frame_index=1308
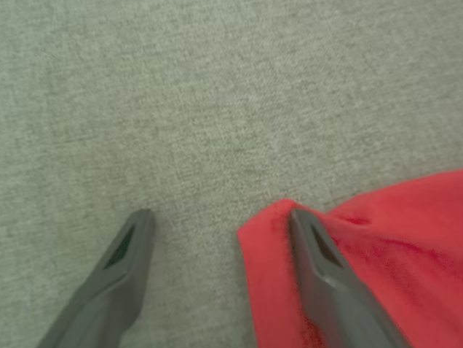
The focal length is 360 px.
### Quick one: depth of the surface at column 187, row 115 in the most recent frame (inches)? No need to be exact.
4 inches.

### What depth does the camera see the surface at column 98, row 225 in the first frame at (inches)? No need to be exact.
4 inches.

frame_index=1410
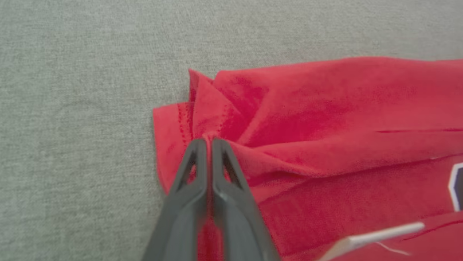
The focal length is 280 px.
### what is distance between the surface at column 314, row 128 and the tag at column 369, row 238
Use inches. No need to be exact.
2 inches.

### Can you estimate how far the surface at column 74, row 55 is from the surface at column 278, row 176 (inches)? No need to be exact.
5 inches.

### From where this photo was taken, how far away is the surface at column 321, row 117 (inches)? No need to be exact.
6 inches.

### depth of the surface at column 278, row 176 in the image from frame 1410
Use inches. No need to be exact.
5 inches.

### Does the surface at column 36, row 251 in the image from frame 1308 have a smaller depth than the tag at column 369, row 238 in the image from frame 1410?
Yes.

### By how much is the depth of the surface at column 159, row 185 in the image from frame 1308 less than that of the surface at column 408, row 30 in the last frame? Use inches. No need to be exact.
6 inches.

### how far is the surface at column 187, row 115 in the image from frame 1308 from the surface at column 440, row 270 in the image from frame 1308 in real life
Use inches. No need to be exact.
3 inches.

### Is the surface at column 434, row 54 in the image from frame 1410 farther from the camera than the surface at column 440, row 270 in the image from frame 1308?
Yes.

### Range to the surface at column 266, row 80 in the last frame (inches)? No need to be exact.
5 inches.

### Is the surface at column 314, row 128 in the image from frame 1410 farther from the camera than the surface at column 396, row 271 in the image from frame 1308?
Yes.

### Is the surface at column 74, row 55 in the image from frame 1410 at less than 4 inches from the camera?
No.

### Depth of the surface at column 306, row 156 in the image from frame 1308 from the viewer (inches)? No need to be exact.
4 inches.

